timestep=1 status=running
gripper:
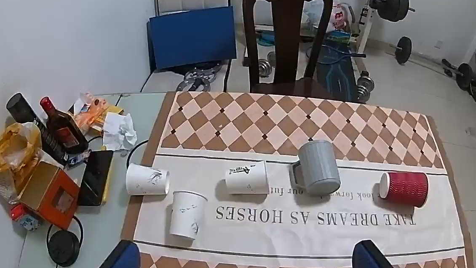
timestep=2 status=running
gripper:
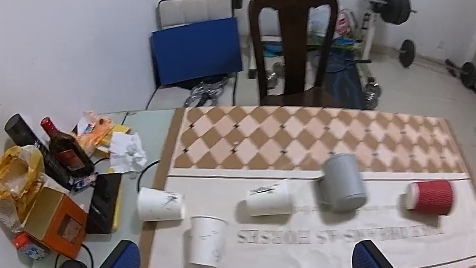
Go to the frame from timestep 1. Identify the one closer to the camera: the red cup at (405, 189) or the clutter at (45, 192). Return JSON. {"estimate": "clutter"}
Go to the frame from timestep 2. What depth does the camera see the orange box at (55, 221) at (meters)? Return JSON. {"estimate_m": 0.409}
